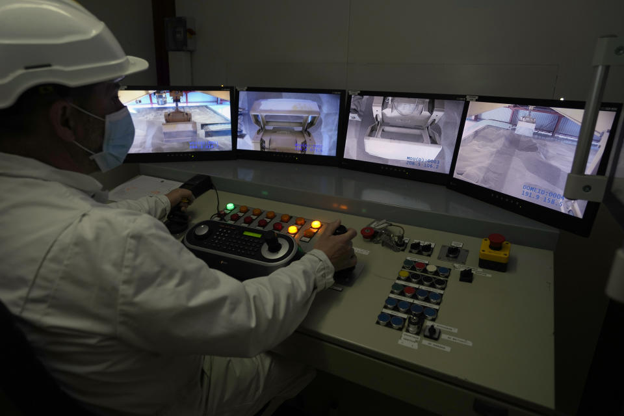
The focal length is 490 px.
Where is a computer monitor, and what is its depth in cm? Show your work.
Pixel: (530, 156)
Edge pixels: (457, 145), (604, 168)
Size in pixels = sqrt((604 - 457)**2 + (168 - 145)**2) = 149 px
True size ~ 40.0 cm
Depth = focal length * true size / size in pixels = 490 * 40.0 / 149 = 131.5 cm
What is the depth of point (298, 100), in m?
1.732
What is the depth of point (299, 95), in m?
1.730
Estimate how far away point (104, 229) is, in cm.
80.7
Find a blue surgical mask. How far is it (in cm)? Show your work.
Pixel: (112, 138)
Edge pixels: (106, 171), (124, 106)
Size in pixels = sqrt((124 - 106)**2 + (171 - 106)**2) = 67 px
True size ~ 14.3 cm
Depth = focal length * true size / size in pixels = 490 * 14.3 / 67 = 104.6 cm
